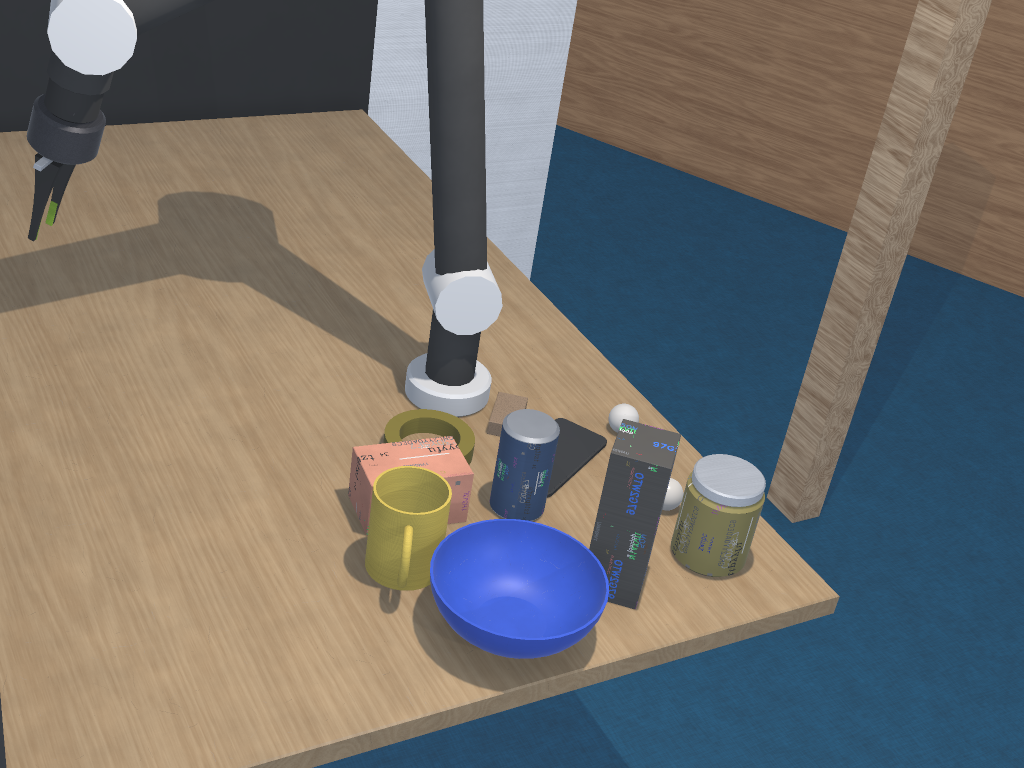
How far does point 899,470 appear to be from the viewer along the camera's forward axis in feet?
10.816

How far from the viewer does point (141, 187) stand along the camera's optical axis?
7.180 feet

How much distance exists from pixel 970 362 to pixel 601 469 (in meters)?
2.377

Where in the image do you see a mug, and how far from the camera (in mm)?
(406, 533), 1423 mm

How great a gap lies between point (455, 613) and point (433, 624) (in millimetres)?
87

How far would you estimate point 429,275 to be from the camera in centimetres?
172.1

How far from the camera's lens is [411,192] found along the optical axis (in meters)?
2.313

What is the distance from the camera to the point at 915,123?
2.553m

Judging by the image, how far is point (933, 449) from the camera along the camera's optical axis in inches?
133.71

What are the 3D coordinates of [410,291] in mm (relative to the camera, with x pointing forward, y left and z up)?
(2032, 150, 137)

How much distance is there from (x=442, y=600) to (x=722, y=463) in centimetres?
38.1

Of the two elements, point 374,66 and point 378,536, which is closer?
point 378,536

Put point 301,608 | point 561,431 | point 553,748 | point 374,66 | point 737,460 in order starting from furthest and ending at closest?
point 374,66 > point 553,748 > point 561,431 > point 737,460 > point 301,608

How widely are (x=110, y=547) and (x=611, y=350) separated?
2.225 m

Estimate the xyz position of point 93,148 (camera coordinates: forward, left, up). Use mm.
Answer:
(1475, 449, 253)

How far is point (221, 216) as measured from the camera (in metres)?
2.145

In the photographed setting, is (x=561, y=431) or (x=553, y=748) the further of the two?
(x=553, y=748)

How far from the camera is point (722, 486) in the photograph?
5.009 ft

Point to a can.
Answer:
(524, 464)
